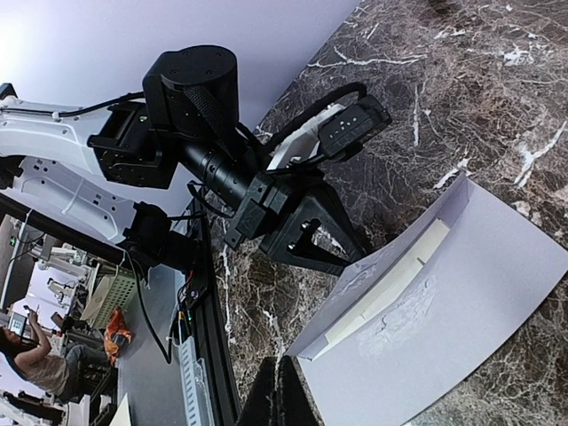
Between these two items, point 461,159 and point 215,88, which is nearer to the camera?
point 215,88

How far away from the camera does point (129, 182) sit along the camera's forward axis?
0.272m

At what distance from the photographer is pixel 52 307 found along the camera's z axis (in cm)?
284.0

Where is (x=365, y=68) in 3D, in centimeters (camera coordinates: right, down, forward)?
(12.7, -20.5, 38.5)

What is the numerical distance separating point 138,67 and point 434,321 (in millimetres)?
616

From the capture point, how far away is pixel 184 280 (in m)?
0.533

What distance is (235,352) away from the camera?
1.126ft

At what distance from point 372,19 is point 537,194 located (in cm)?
42.0

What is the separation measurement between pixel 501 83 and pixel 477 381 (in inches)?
9.67

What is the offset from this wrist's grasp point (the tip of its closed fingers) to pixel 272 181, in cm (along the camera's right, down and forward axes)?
(-0.2, -7.3, 10.7)

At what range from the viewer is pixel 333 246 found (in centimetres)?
29.9

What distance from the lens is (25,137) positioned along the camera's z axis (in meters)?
0.242

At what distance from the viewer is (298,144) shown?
21.8 centimetres

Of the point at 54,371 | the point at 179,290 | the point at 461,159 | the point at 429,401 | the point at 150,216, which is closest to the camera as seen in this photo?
the point at 429,401

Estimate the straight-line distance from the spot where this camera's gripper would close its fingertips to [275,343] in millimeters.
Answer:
222

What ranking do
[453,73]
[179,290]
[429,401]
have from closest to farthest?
[429,401] → [453,73] → [179,290]

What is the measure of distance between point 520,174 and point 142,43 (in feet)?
2.012

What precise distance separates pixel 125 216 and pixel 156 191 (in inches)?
10.05

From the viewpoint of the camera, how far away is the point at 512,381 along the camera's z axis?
0.125 m

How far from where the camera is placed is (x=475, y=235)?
188mm

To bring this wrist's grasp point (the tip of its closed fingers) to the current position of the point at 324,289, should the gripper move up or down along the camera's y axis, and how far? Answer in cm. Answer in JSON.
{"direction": "down", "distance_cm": 2.1}

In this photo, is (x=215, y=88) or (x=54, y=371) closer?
(x=215, y=88)

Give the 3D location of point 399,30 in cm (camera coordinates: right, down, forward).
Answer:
(17.8, -26.2, 35.6)

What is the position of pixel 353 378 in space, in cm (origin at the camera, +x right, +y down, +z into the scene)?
(6.2, 13.2, 21.4)

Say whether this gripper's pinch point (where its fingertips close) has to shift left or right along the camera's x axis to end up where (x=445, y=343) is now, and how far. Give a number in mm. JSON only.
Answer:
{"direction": "right", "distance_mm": 115}

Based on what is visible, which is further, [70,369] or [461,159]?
[70,369]

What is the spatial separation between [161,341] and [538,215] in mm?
586
